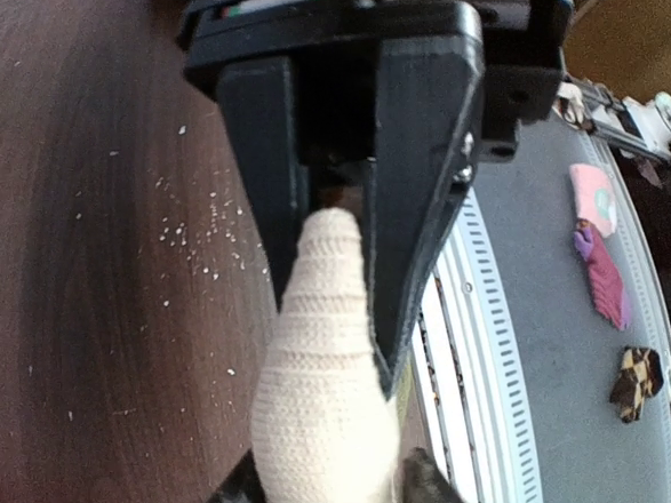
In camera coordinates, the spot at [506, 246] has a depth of 16.3 inches.
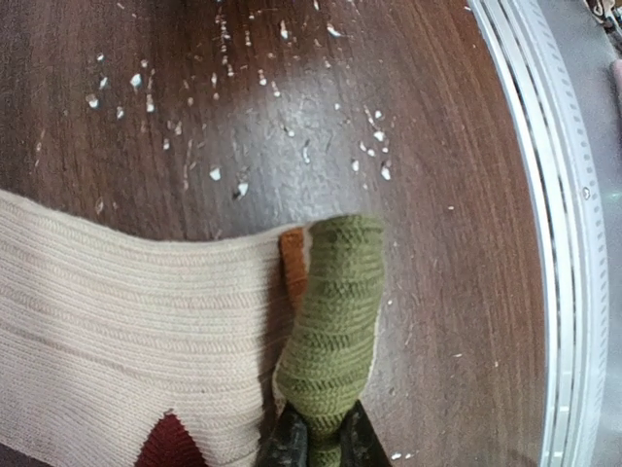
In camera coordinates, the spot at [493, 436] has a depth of 5.7 inches.
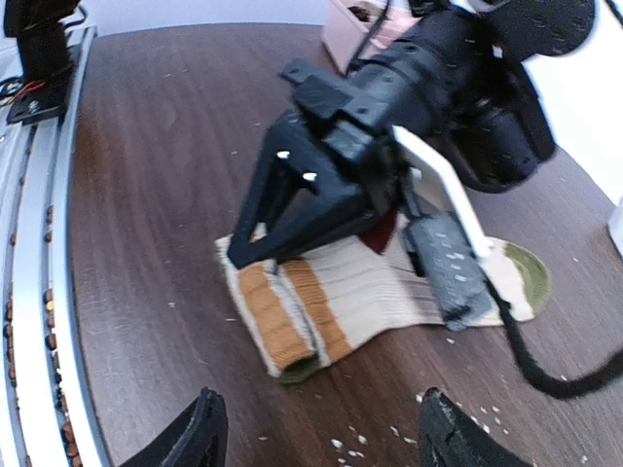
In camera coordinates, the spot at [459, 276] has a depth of 5.0 inches.
